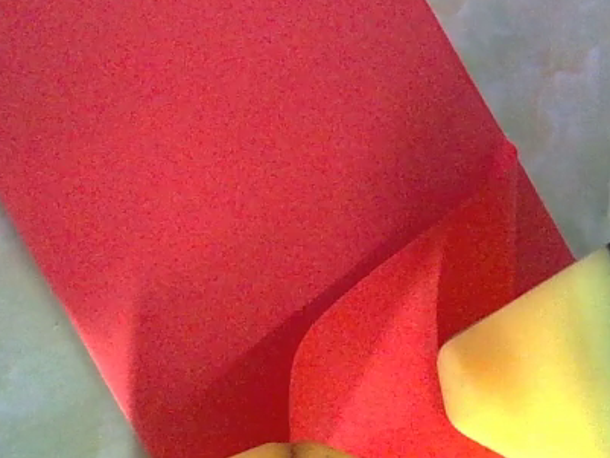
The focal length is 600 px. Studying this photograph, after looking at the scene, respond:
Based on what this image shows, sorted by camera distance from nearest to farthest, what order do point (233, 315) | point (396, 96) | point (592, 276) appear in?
point (592, 276)
point (233, 315)
point (396, 96)

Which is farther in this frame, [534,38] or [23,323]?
[534,38]

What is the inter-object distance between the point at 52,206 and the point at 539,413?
0.256ft

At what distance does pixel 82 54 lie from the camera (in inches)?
3.85

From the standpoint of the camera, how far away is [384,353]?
0.11m

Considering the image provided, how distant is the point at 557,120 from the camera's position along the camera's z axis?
0.14m

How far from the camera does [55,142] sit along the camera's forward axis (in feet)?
0.30

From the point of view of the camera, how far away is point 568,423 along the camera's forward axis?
0.08 m

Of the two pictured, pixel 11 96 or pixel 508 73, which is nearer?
pixel 11 96

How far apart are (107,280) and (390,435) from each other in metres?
0.06

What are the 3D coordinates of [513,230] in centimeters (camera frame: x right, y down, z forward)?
(4.4, 0.0, 12.8)

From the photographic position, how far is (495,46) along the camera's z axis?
0.14 meters

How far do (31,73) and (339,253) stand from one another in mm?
60

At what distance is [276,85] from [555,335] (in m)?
0.07

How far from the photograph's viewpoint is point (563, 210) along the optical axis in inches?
5.44

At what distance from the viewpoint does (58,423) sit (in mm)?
84

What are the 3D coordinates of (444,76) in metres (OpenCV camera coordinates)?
(0.030, -0.033, 0.131)

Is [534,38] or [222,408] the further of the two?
[534,38]

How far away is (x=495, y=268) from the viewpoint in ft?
0.40

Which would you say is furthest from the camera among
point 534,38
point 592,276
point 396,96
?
point 534,38

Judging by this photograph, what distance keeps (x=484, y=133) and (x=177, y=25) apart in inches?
2.71

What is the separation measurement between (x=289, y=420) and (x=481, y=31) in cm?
9.8

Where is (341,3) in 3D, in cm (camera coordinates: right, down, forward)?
(0.7, -4.6, 12.4)
